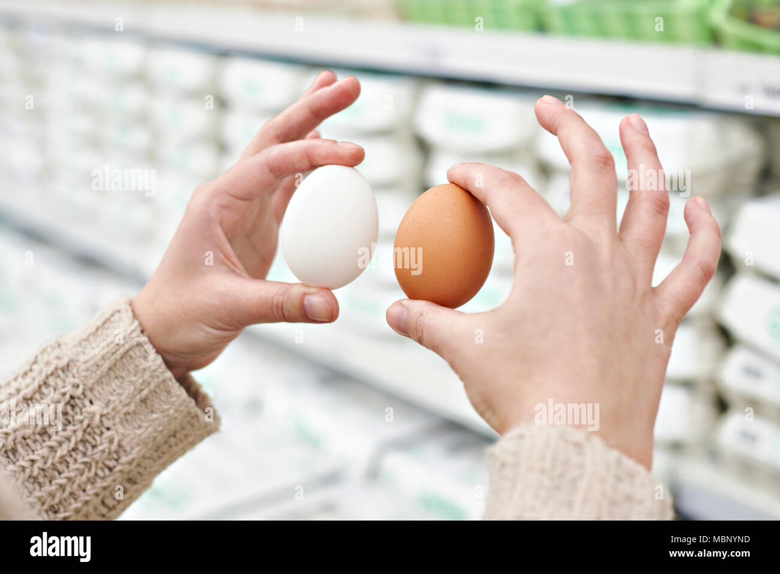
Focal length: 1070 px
The distance from the brown egg located at (444, 246) to the white egg located at (330, 226) is 5.5 centimeters.
Along the camera's viewing axis, the brown egg located at (444, 246) is 48.8 centimeters out.
Relative to the camera, the white egg located at (330, 226) sits at a depth of 50.0 centimeters.
